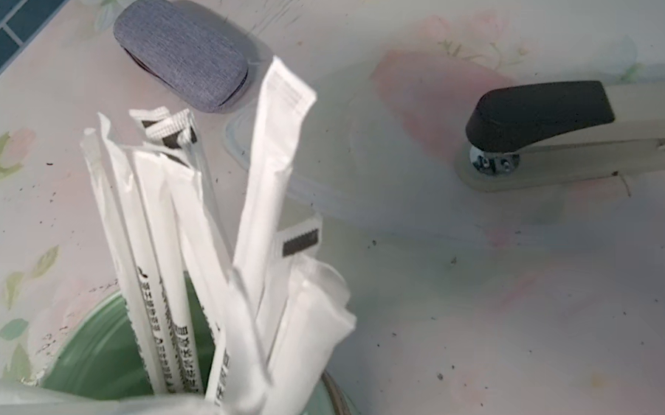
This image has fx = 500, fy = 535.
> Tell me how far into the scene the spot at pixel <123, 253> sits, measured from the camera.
15.1 cm, roughly.
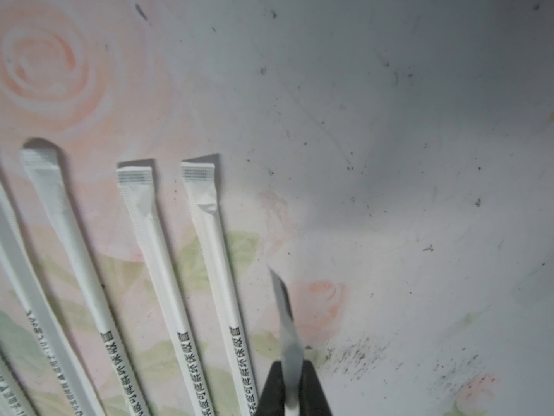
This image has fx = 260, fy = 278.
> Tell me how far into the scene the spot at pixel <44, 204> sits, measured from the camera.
11.4 cm, roughly.
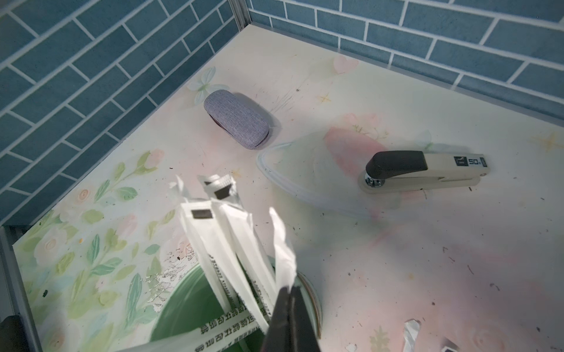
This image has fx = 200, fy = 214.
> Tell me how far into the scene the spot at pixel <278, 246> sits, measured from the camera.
9.3 cm, roughly.
